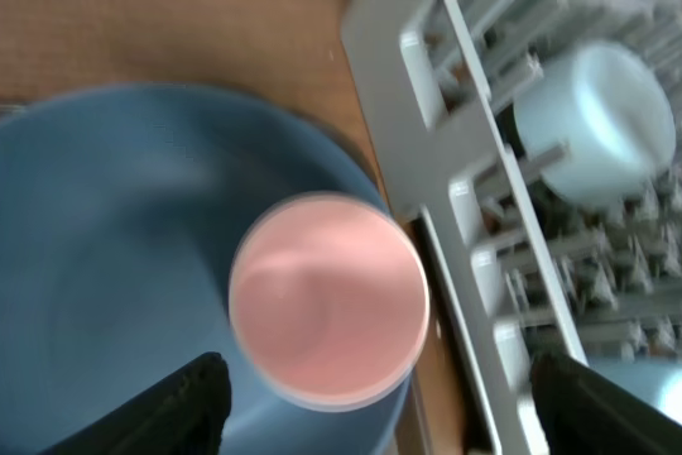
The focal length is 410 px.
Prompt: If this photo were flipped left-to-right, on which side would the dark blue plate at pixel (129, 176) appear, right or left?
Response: right

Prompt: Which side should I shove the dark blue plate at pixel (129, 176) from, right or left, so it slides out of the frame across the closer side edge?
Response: right

